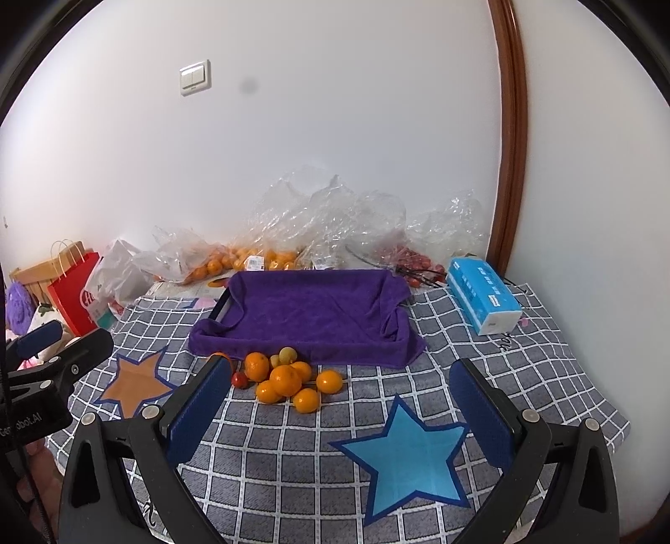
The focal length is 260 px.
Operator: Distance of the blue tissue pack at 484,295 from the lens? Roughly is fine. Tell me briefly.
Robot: About 38 cm.
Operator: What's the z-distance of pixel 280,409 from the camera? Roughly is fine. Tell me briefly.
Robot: Close to 30 cm.
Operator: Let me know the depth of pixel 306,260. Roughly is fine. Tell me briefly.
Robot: Estimated at 54 cm.
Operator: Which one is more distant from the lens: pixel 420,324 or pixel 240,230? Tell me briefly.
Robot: Pixel 240,230, it's more distant.
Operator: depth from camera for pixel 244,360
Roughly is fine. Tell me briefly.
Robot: Roughly 37 cm from the viewpoint.
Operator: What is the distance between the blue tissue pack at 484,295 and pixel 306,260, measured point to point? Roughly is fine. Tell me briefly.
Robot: About 36 cm apart.
